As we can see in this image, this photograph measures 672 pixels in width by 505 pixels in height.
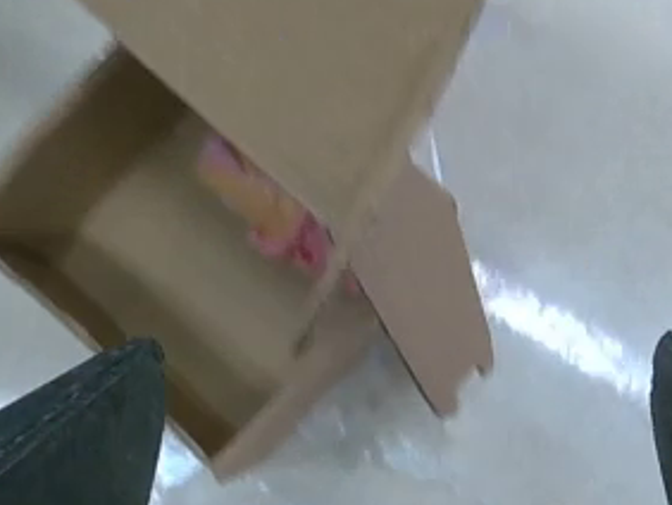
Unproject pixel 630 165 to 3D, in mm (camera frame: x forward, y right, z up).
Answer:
(322, 103, 31)

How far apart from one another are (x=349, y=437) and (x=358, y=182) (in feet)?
0.568

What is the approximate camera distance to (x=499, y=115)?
1.086ft

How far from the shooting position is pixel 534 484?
12.19 inches

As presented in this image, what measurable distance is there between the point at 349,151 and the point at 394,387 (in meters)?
0.173

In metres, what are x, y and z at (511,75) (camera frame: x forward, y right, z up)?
(0.333, 0.063, 0.064)

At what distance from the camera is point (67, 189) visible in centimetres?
32.1

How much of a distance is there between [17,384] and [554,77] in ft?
0.717

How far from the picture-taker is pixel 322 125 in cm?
16.3

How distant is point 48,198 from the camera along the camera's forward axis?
1.042 feet

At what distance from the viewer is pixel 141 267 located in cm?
33.9

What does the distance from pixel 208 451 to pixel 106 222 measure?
0.100 metres

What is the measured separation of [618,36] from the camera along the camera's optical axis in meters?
0.330

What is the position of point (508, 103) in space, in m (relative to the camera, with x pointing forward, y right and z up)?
(0.331, 0.062, 0.053)

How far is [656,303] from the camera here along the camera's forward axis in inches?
12.34

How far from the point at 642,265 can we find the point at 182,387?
16.4 cm

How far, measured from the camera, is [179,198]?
341 millimetres

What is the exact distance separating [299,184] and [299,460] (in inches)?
6.72
